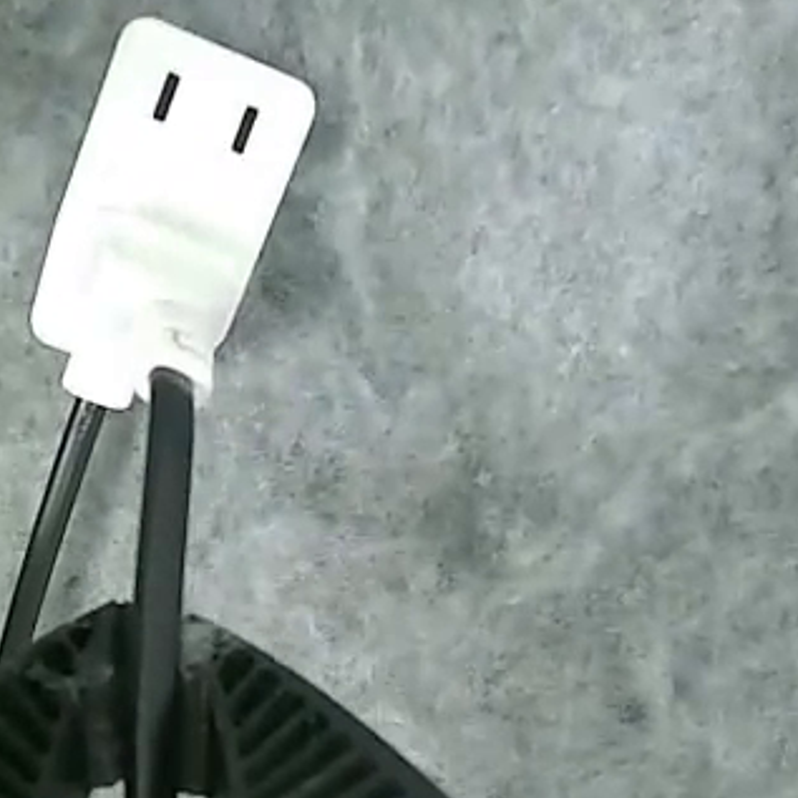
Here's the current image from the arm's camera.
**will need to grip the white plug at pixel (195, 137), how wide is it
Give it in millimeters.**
About 31 mm, judging by the image.

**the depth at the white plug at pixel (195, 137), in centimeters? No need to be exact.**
I'd say 17 cm.

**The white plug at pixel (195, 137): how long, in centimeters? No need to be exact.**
6 cm end to end.

